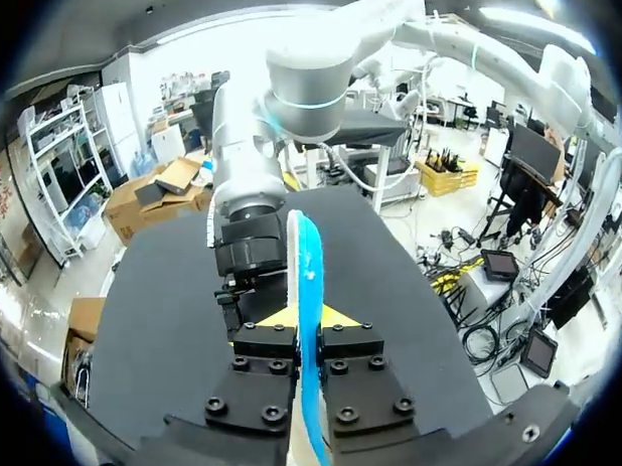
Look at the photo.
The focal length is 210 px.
Which one is closer to the lens, the spot at (470, 288) or the spot at (366, 360), in this image? Answer: the spot at (366, 360)
How far do you reckon the insole at (306, 256) is from the spot at (477, 120) in centimetres? Answer: 736.7 cm
Depth of the spot at (477, 120) from the viewer in centimetres? Answer: 425.3 cm
Which sits closer to the camera, the insole at (306, 256) or the spot at (173, 100), in this frame? Answer: the insole at (306, 256)
Depth-wise, which is further back, the spot at (204, 130) or the spot at (249, 142)? Answer: the spot at (204, 130)
